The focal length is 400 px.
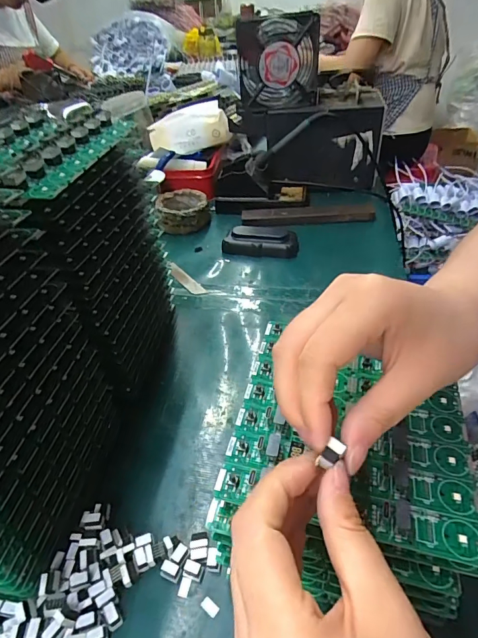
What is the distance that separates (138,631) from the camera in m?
0.25

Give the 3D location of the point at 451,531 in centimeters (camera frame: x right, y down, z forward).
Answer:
(10.6, 10.6, 19.7)

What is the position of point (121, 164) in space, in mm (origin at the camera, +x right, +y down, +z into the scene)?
(-101, -132, 338)

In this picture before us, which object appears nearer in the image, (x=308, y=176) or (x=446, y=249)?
(x=308, y=176)

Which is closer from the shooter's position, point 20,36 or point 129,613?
point 129,613

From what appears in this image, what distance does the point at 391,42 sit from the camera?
1119 millimetres

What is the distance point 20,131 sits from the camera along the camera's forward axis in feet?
1.10

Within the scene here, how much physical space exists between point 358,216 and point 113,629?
0.58m

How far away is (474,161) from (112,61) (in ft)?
5.50

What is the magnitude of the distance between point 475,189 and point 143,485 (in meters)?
1.19

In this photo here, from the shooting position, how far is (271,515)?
138mm

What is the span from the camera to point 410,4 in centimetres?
108.5

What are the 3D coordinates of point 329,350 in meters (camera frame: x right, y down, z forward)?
(0.038, 0.013, 0.166)

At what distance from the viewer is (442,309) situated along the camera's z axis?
0.19 metres

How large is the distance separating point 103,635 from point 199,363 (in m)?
0.24

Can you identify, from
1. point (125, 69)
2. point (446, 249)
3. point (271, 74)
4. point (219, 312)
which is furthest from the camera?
point (125, 69)

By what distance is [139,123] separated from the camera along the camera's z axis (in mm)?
739

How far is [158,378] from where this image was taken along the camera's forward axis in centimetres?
41.6

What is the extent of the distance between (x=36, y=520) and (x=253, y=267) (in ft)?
1.27

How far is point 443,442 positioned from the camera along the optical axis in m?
0.23

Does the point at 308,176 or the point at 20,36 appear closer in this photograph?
the point at 308,176

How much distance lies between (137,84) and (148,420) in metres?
1.25

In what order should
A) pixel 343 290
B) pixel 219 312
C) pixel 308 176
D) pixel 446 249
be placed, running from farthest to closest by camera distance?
pixel 446 249, pixel 308 176, pixel 219 312, pixel 343 290
